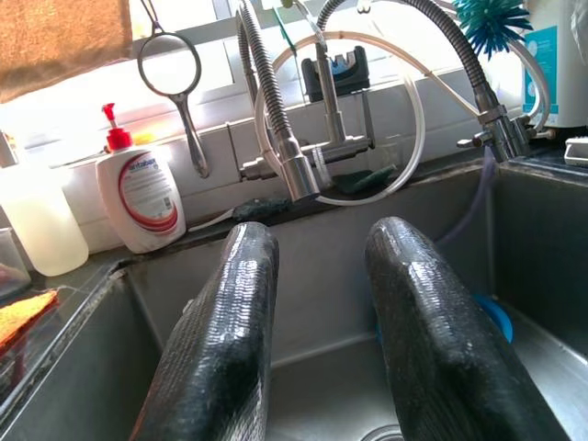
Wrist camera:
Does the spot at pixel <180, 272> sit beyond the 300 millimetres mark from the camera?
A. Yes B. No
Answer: A.
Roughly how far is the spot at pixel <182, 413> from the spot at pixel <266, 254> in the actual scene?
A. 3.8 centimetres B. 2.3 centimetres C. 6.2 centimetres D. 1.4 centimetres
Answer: A.
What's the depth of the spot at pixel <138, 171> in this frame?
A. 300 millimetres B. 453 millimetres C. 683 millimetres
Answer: B.
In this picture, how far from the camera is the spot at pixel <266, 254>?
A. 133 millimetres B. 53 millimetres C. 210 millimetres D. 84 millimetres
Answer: D.
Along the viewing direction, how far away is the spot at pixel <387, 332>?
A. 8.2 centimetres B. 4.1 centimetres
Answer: A.
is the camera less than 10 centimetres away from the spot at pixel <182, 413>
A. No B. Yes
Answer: B.
